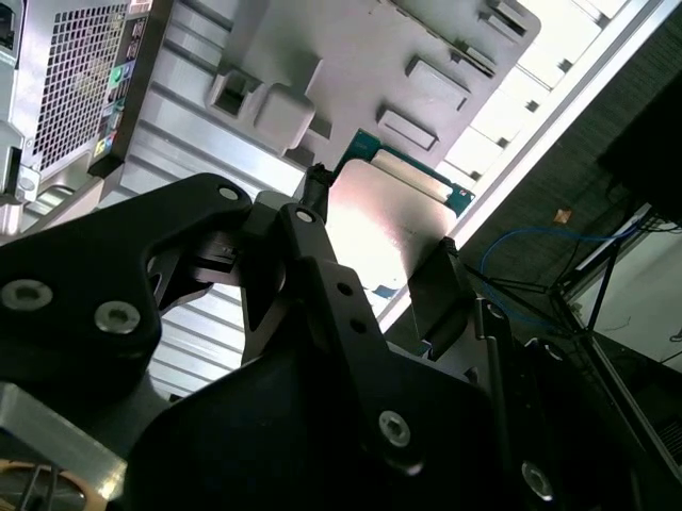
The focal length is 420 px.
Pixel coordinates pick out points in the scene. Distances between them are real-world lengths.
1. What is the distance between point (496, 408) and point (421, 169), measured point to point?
roughly 10.0 centimeters
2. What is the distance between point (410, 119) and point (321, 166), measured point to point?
roughly 24.4 centimeters
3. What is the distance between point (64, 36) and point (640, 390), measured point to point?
roughly 210.2 centimeters
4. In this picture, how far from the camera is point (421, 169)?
roughly 16.2 centimeters
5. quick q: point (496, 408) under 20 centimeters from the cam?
yes
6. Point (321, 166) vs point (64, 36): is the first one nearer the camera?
yes
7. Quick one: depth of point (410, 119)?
roughly 38.1 centimeters
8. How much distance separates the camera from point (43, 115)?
roughly 25.3 centimeters
